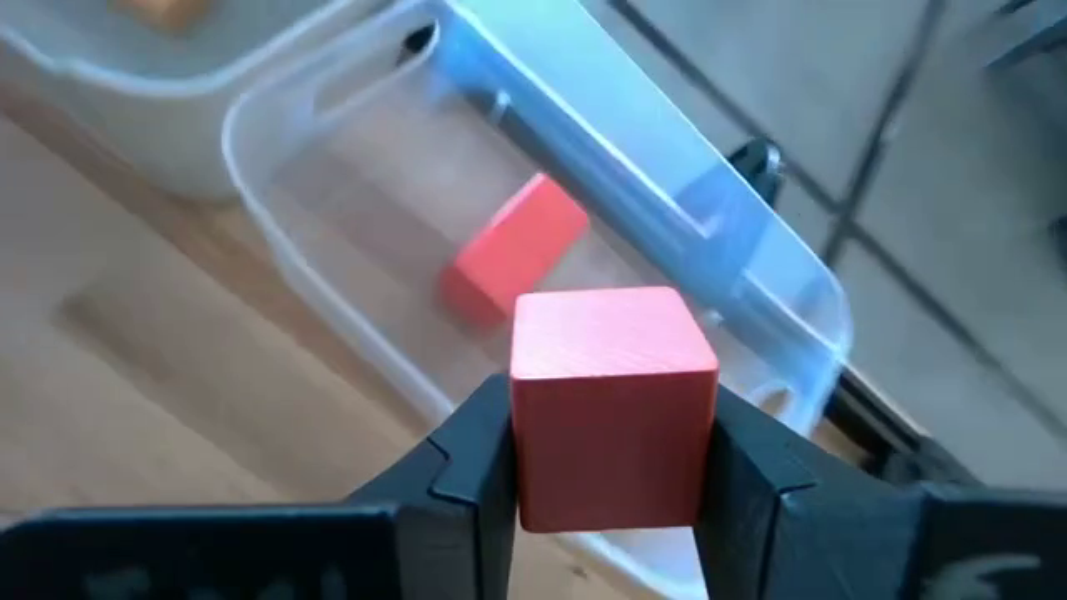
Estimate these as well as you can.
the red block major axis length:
2.7 in
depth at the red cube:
3.1 in
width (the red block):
1.2 in
